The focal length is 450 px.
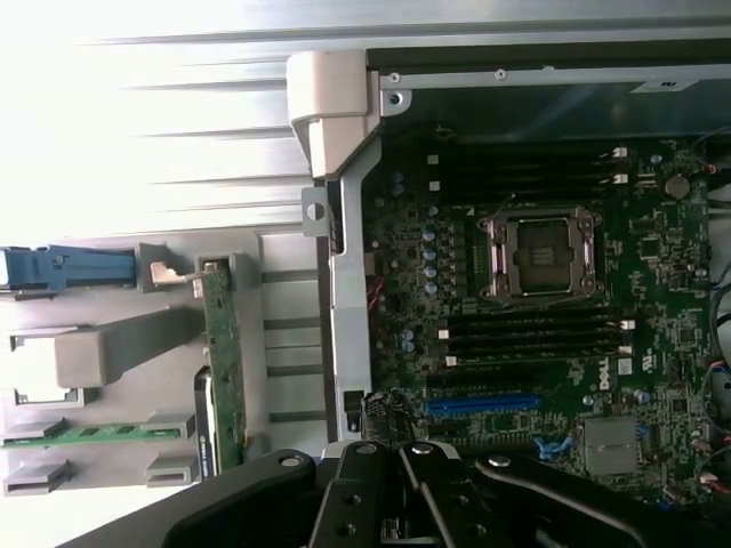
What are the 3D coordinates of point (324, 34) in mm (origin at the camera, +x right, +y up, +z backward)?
(-33, 202, -369)

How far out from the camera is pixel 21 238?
0.37 meters

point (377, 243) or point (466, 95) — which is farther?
point (377, 243)

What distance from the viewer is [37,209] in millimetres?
369

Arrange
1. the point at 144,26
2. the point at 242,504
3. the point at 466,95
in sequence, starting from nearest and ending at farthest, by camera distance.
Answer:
the point at 242,504 < the point at 466,95 < the point at 144,26

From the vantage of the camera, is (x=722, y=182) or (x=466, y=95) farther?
(x=722, y=182)

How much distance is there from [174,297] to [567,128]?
0.33 metres

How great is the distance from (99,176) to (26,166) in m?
0.06

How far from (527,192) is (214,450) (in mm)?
301

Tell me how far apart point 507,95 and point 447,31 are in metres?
0.17

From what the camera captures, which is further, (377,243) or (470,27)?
(470,27)

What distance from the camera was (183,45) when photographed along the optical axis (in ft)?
1.21

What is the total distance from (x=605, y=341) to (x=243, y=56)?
37.7cm

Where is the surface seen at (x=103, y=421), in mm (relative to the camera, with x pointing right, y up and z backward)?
(-217, -118, -369)

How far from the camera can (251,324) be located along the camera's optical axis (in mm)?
374

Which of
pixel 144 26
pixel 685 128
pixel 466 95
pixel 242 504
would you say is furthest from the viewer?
pixel 144 26

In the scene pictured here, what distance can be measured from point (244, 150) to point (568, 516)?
0.35 metres

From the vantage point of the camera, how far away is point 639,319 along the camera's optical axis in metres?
0.37

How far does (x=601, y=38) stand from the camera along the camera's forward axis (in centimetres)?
37.3

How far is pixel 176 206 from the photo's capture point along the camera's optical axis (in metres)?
0.37

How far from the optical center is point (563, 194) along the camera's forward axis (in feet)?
1.18

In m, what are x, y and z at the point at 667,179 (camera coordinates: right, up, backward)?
(0.247, 0.081, -0.363)

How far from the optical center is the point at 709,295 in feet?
1.21
